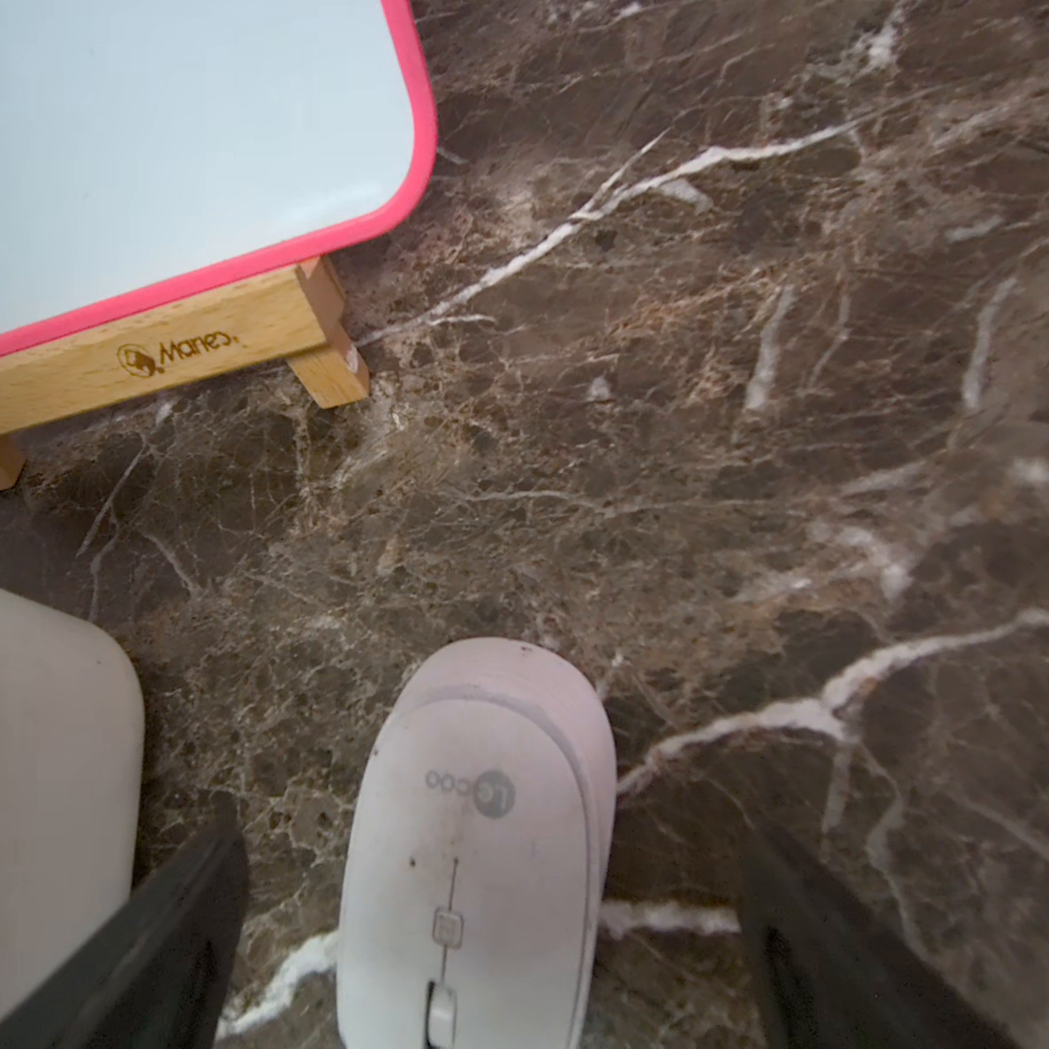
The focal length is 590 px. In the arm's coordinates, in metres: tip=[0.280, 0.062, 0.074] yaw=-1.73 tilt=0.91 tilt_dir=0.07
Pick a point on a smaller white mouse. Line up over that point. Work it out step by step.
Smaller white mouse: pixel (479, 841)
Going straight down, the gripper lands at: (528, 847)
Error right in the picture ~ -0.010 m
Error up in the picture ~ 0.000 m
Picture right, in the arm's axes = (cos(yaw), sin(yaw)) = (cos(-1.73), sin(-1.73)) = (-0.159, -0.987)
Picture up, in the arm's axes = (-sin(yaw), cos(yaw)) = (0.987, -0.159)
Move = error right * picture right + error up * picture up = -0.010 * (-0.159, -0.987) + 0.000 * (0.987, -0.159) = (0.002, 0.010) m
Goal = tip + move = (0.280, 0.062) + (0.002, 0.010) = (0.282, 0.072) m
Length of the move = sqrt(0.002**2 + 0.010**2) = 0.010 m
Already lined up (within 0.02 m)? 0.010 < 0.02, so yes
